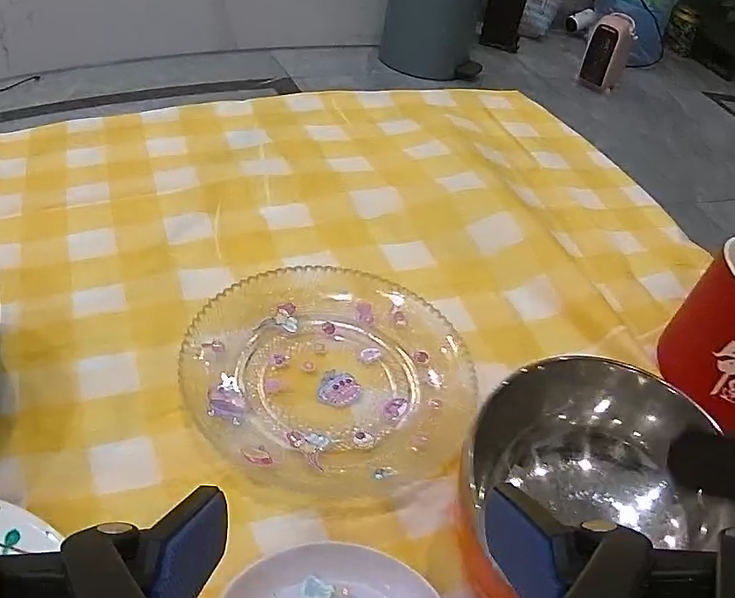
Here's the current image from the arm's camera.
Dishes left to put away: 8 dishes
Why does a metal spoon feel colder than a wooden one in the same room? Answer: Metal conducts heat away from your hand faster than wood does.
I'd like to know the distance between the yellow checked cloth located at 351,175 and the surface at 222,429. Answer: 24.7 centimeters
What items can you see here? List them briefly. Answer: Clear decorated plate, metal-lined bowl, red cup, parts of other dishes, checked cloth, grey bin
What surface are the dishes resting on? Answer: They are on a table covered with a yellow and white checked cloth.
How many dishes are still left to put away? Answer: 8 dishes
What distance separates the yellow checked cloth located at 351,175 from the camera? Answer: 47.6 centimeters
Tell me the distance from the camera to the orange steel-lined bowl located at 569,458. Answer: 25.9 centimeters
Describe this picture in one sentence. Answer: A clear plate with colourful stickers sits beside a shiny metal-lined bowl and a red cup on a checked cloth, with dark gripper fingers at the bottom edge.
